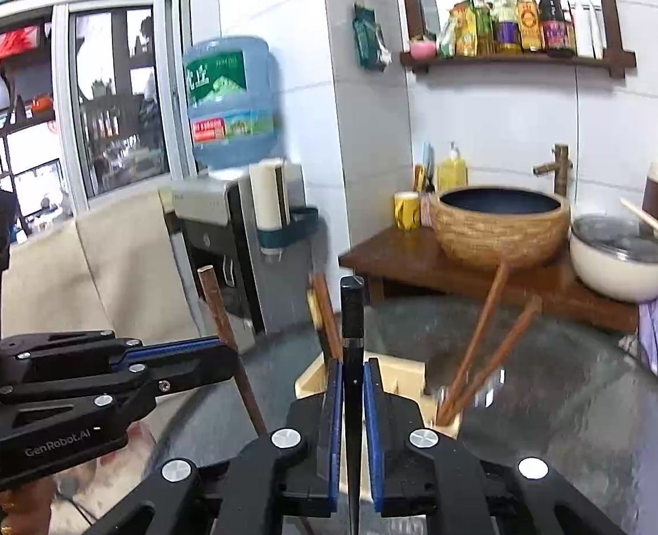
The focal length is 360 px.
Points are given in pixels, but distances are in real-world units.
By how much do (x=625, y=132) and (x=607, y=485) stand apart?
971mm

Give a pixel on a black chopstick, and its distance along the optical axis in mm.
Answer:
(352, 320), 114 mm

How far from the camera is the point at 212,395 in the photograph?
20.74 inches

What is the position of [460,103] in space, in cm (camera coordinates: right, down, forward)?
(43.0, -55.2, 104.5)

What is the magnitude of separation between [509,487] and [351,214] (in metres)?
0.995

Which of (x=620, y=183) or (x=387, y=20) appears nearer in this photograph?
(x=620, y=183)

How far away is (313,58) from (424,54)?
14.49 inches

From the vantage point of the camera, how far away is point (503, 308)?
2.134ft

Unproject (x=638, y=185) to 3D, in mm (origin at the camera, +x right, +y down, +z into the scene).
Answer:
(919, -255, 747)

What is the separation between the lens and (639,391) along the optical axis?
36.4 centimetres

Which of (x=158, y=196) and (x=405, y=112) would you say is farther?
(x=405, y=112)

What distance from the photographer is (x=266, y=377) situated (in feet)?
1.828

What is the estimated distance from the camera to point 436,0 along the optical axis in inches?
36.78

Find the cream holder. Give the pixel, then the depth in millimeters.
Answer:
(403, 372), 317 millimeters

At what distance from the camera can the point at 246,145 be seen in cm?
94.8

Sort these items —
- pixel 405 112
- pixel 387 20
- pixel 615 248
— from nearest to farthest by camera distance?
pixel 615 248
pixel 387 20
pixel 405 112

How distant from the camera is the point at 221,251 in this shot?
1000 millimetres

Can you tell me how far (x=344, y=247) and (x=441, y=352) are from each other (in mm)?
574

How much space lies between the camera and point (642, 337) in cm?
49.8
